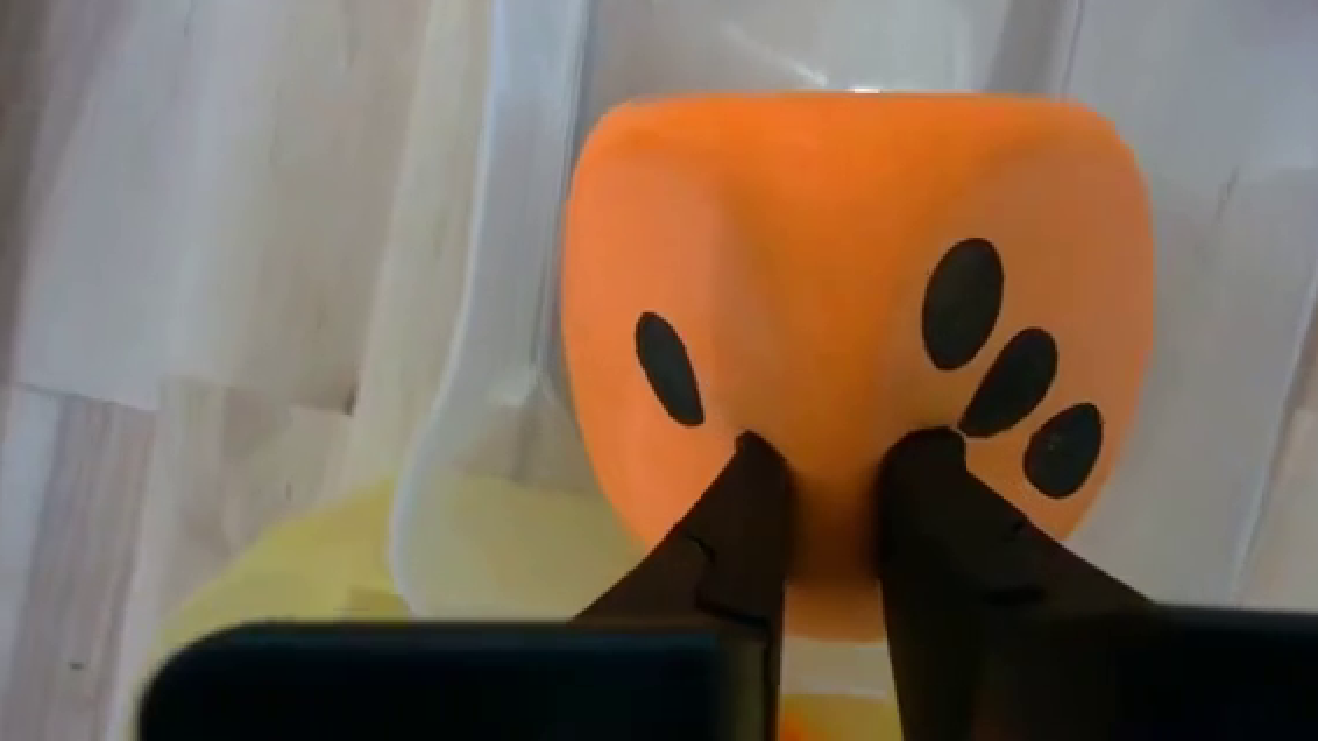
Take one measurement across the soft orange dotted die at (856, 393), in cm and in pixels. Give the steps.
True size ≈ 6.7 cm
Edge pixels: (856, 94), (856, 637)
Size in the image = 637 - 94 = 543 px
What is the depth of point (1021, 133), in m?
0.092
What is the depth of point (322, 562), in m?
0.183
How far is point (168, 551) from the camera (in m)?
0.177
